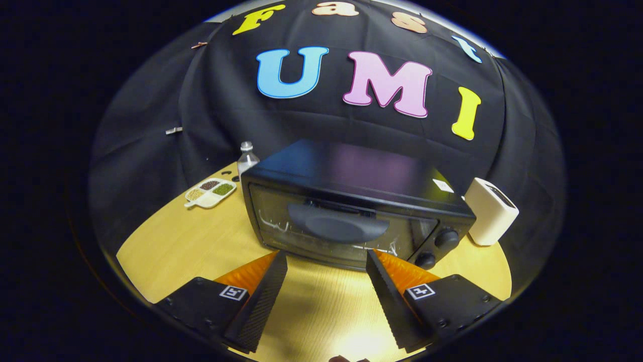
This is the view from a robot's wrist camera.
Is the toaster oven at (351, 201) nearer the camera than the small white sticker at (443, 186) is? (yes/no)
Yes

What's the range from the camera to the spot at pixel (345, 242) (centimeters)?
17.3 centimeters

what is distance between the toaster oven at (351, 201) and the small white sticker at (443, 186)
I need it in centimeters.
16.3 centimeters

the depth at the spot at pixel (332, 203) (centimeters)?
18.0 centimeters

